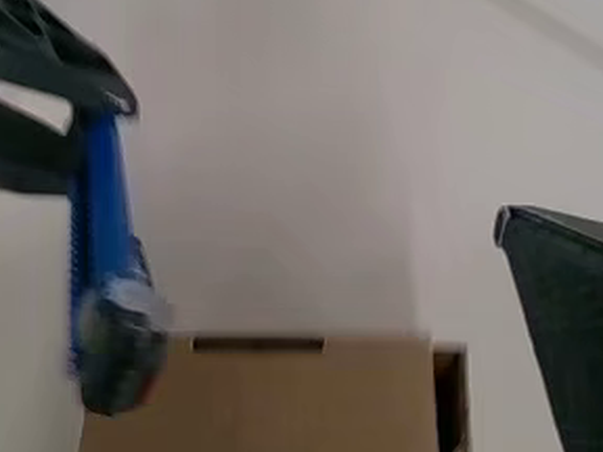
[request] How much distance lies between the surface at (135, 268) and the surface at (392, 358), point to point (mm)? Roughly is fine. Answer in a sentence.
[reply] The distance is about 99 mm.
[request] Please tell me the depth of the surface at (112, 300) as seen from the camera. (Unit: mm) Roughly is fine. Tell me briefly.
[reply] Looks like 122 mm.
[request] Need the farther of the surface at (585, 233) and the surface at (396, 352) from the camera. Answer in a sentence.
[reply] That's the surface at (396, 352).
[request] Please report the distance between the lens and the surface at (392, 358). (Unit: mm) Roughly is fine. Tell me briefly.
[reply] Close to 213 mm.
